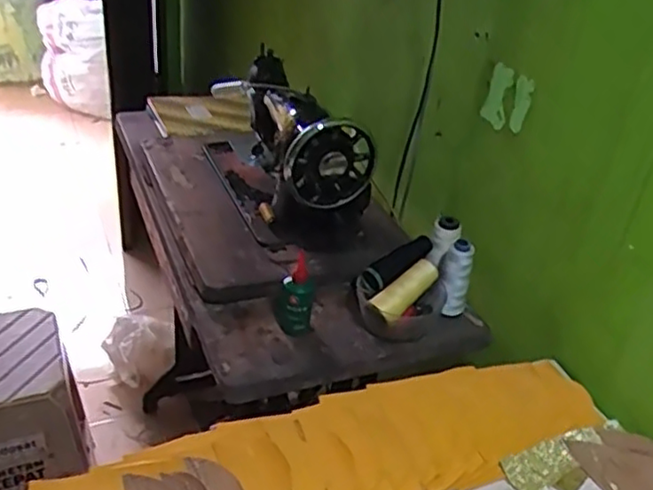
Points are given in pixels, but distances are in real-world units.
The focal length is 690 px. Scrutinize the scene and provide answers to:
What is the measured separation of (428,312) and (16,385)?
80.6 centimetres

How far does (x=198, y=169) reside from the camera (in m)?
1.298

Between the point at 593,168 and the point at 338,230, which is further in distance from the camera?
the point at 338,230

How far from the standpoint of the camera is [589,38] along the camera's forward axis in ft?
2.667

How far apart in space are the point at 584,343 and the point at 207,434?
1.595 feet

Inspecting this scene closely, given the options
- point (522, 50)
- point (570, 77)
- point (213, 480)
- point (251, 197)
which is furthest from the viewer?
point (251, 197)

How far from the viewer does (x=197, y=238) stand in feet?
3.636

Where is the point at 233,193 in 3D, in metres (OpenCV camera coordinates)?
(-0.170, -0.093, 1.258)

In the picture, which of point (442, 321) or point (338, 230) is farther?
point (338, 230)

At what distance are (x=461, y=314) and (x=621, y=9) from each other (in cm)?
44.9

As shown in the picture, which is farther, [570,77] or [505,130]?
[505,130]

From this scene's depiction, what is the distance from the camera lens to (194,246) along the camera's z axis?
1.121 metres

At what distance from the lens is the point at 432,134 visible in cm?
113.7

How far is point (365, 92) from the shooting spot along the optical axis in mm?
1362

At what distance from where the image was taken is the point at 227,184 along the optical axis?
1275mm

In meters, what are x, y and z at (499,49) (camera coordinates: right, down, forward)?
(0.244, -0.277, 0.973)

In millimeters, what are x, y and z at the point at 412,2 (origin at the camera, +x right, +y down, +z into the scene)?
(160, -455, 1288)

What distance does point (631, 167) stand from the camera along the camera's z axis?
78.9cm

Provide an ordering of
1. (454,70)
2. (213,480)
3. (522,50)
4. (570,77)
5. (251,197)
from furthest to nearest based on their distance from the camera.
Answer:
1. (251,197)
2. (454,70)
3. (522,50)
4. (570,77)
5. (213,480)

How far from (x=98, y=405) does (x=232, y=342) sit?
1.092 meters

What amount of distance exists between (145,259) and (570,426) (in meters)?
1.841

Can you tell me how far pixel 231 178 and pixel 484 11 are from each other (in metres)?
0.543

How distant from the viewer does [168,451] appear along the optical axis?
0.722 m
